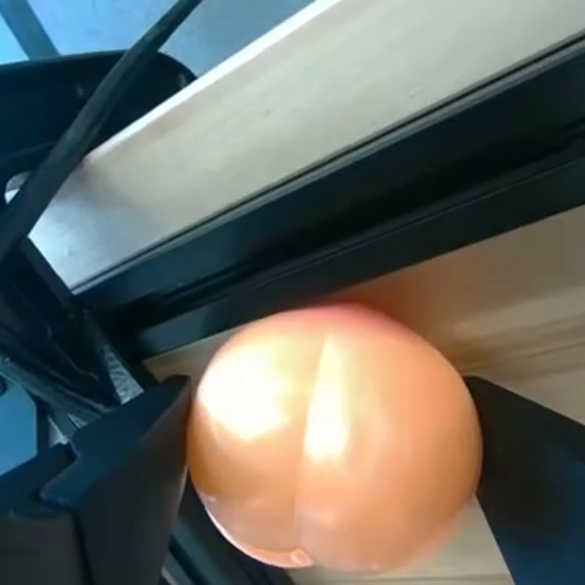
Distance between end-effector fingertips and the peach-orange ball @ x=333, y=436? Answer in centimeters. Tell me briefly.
The separation between the fingertips and the peach-orange ball @ x=333, y=436 measures 2.4 cm.
